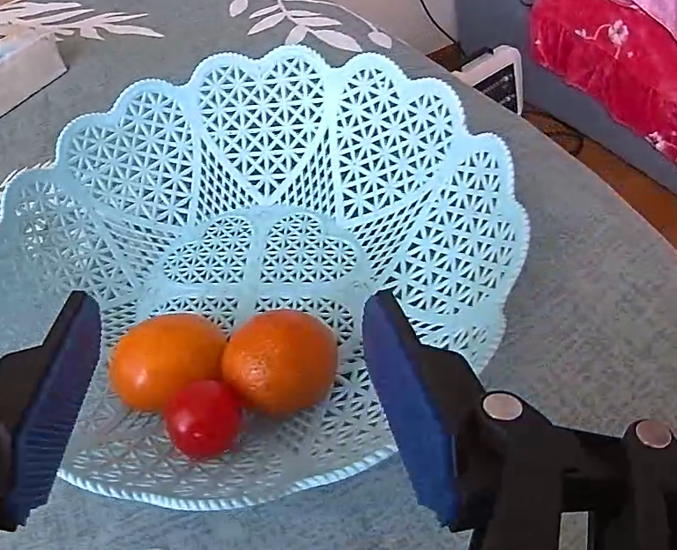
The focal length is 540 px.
[request] Find the blue basket. Give the pixel, then the depth in metres.
[reply] (278, 136), 0.267 m
[request] the depth at the point at (636, 266)? Tell me briefly.
[reply] Looking through the camera, the point at (636, 266) is about 0.210 m away.
[request] Compute the norm of the vector from the point at (669, 226) to the point at (97, 259). Tell me briefly.
[reply] The estimated distance from the point at (97, 259) to the point at (669, 226) is 1.288 m.
